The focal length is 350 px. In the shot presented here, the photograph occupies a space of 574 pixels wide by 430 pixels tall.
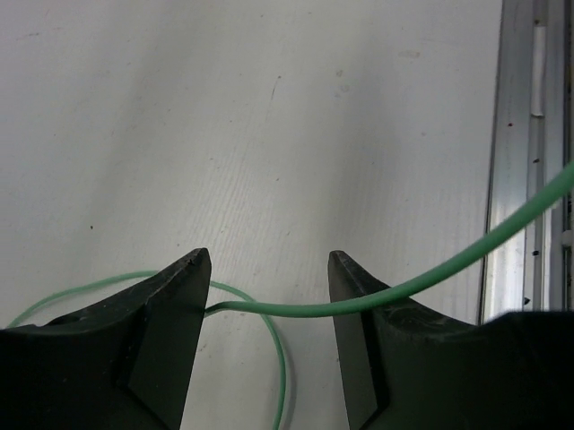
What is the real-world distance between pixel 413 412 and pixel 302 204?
18.4 cm

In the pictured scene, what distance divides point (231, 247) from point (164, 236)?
0.056 meters

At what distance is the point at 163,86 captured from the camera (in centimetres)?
31.4

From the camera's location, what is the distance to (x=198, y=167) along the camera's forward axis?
27.4 centimetres

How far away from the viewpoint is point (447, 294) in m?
0.199

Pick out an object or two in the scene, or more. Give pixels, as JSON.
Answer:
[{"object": "pale green cable", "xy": [296, 310]}]

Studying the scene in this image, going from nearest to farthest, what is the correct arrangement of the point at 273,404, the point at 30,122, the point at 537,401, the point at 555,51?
the point at 537,401
the point at 273,404
the point at 555,51
the point at 30,122

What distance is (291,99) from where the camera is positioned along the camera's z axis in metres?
0.271

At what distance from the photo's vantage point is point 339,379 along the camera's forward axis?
0.655 ft

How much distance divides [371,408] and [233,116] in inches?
9.61

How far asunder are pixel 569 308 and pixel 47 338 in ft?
0.759

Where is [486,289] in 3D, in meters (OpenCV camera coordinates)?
(0.116, 0.040, 0.196)

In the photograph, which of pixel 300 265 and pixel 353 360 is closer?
pixel 353 360

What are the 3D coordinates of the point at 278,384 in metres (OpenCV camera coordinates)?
(-0.001, 0.099, 0.207)

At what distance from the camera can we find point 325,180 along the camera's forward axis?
0.242 m

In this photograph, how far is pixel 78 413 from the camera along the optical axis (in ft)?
0.202

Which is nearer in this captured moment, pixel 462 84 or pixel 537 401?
pixel 537 401

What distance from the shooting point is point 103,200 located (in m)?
0.290
